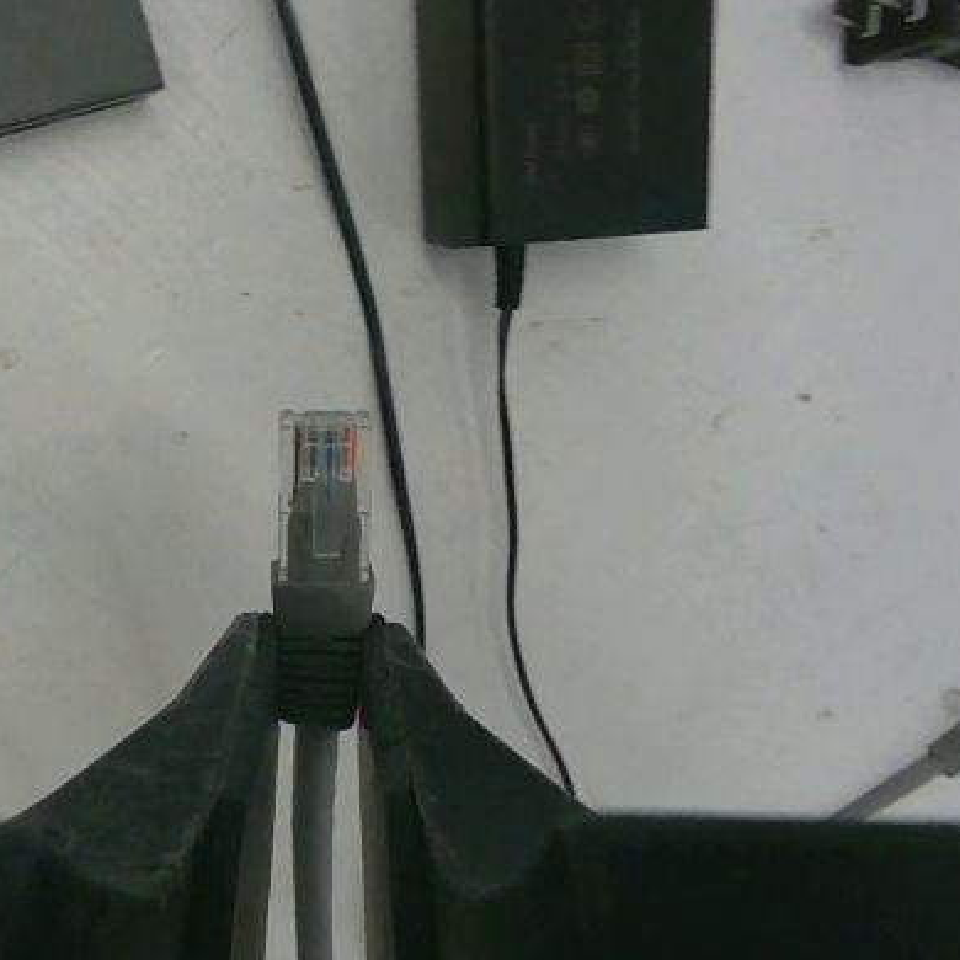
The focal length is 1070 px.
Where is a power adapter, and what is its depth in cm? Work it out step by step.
Location: (567, 3)
Edges: (422, 82), (710, 82)
Size in pixels = 710 - 422 = 288 px
Real size ~ 6.3 cm
Depth = focal length * real size / size in pixels = 1070 * 6.3 / 288 = 23.4 cm
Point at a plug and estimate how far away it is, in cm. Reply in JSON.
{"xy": [909, 18], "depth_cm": 26.5}
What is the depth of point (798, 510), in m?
0.32
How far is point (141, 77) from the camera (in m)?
0.21
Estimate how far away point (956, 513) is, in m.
0.34
